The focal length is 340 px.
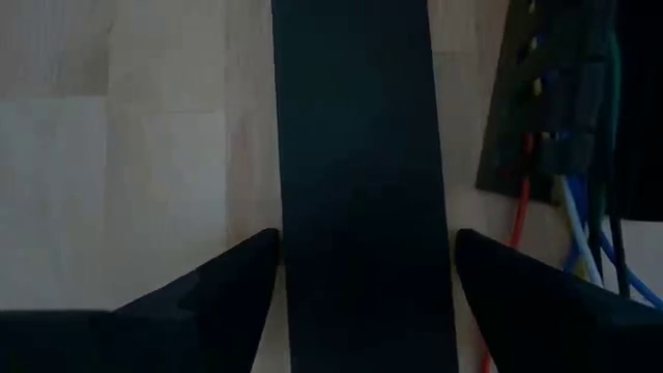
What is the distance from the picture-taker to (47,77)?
0.120 metres

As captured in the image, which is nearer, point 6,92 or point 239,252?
point 239,252

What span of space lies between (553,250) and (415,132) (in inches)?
2.34

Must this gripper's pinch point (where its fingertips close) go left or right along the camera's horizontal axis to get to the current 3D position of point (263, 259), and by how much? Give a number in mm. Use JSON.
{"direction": "left", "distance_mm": 30}

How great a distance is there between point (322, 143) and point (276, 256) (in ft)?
0.125

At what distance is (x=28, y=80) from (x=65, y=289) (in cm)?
7.7

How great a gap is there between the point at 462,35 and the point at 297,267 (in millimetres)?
94

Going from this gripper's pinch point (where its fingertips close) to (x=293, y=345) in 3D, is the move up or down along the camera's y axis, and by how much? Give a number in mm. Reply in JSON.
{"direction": "down", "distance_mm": 30}

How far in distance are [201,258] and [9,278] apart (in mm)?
70

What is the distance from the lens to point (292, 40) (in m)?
0.107

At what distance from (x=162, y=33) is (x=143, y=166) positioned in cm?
4.8

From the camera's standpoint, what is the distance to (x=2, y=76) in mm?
121

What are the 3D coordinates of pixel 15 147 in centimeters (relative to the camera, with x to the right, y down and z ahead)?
(-11.5, -1.5, 12.0)

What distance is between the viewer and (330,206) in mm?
103

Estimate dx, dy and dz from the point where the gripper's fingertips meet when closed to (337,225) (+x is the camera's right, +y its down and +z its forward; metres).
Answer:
(-0.010, -0.007, -0.006)

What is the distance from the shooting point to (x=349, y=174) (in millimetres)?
103

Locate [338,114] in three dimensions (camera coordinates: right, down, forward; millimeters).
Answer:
(1, -23, 104)

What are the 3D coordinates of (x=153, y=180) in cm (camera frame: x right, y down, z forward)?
(-6.3, -0.3, 11.7)

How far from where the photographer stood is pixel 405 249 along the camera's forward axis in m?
0.102

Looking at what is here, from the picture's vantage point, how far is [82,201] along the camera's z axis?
0.387ft

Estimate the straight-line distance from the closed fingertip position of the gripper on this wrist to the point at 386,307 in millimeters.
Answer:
20

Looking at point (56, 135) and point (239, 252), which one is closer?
point (239, 252)

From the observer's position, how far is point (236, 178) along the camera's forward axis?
0.378 feet

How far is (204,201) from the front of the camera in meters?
0.116

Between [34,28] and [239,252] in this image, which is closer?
[239,252]
